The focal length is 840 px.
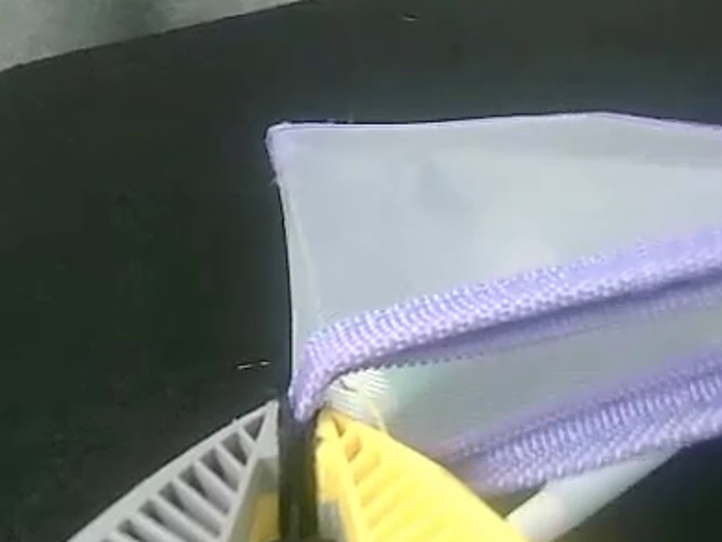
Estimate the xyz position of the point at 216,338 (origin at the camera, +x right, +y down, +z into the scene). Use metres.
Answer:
(-0.050, 0.024, 0.293)

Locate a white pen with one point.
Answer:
(570,502)

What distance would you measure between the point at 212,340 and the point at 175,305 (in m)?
0.024

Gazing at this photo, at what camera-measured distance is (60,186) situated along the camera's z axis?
348mm

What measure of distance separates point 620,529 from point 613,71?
19.6 centimetres

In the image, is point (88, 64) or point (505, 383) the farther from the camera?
point (88, 64)

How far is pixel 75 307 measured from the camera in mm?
312

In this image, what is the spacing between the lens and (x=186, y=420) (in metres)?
0.270

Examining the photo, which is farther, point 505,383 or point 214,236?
point 214,236

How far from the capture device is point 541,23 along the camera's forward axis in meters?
0.364

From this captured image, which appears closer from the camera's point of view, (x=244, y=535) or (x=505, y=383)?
(x=244, y=535)

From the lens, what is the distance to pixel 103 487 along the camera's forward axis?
10.03 inches

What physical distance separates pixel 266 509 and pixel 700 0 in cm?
32.4

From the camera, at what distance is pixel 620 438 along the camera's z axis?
0.468 ft

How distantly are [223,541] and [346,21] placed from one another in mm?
319

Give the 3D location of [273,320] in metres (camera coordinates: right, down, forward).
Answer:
(-0.030, 0.017, 0.290)

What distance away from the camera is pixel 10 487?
260mm

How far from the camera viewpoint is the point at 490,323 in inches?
5.24
